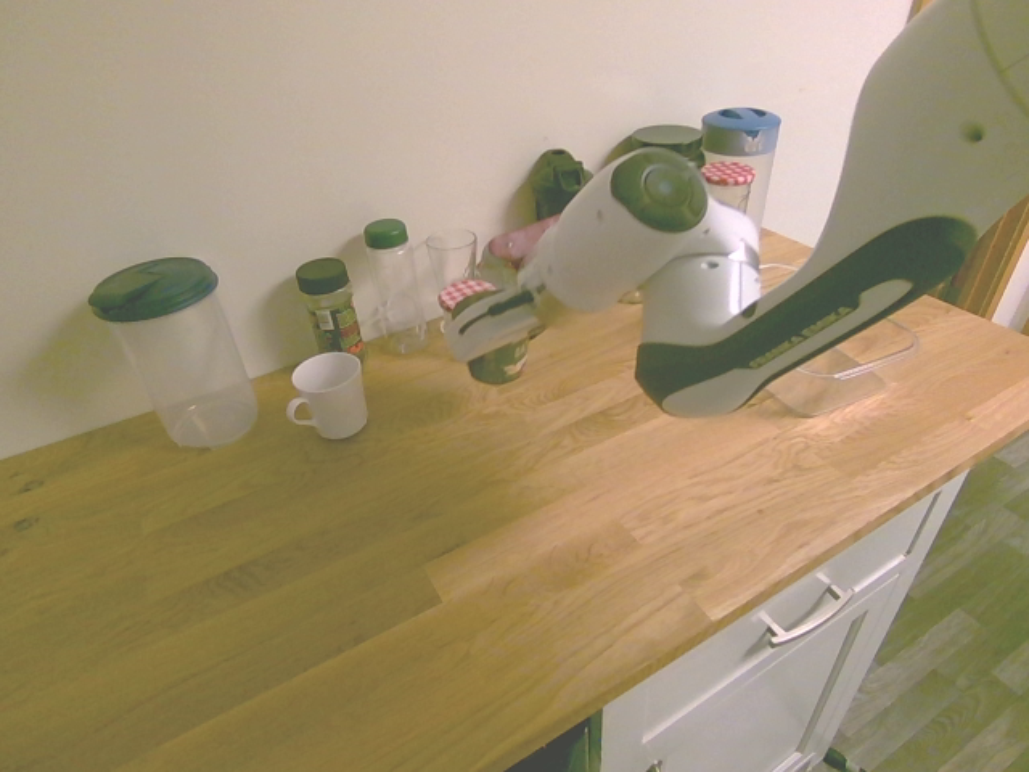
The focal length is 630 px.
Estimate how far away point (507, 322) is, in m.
0.568
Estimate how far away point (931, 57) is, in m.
0.310
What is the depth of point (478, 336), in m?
0.571
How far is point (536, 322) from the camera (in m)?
0.624
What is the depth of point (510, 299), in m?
0.556
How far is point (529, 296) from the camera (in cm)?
56.6
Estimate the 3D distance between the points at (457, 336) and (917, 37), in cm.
39.9
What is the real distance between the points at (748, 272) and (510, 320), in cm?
20.4
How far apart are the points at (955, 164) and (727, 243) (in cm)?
17.7
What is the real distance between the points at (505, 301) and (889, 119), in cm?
31.0
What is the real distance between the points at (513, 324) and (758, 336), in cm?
23.2
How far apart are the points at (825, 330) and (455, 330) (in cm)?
31.9
